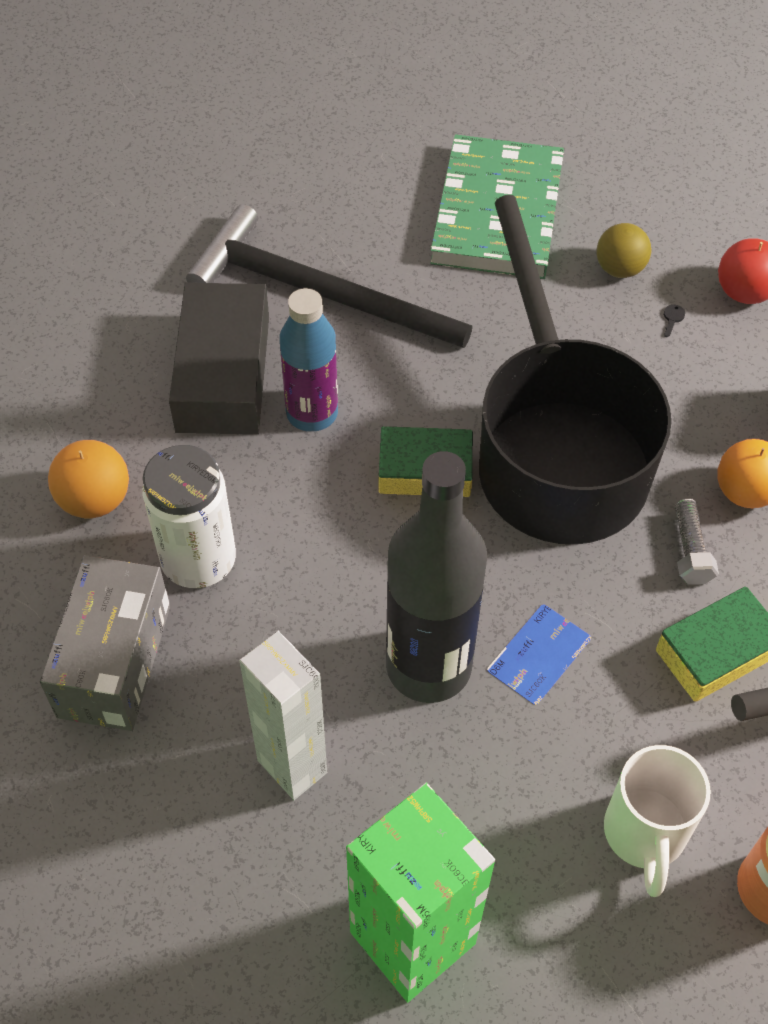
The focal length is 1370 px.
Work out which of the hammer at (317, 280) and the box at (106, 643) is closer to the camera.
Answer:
box
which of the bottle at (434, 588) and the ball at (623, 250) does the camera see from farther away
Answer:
ball
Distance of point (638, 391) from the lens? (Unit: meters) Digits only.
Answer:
1.28
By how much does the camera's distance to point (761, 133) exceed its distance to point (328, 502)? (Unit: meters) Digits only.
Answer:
0.28
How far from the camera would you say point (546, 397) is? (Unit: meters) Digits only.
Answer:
1.34
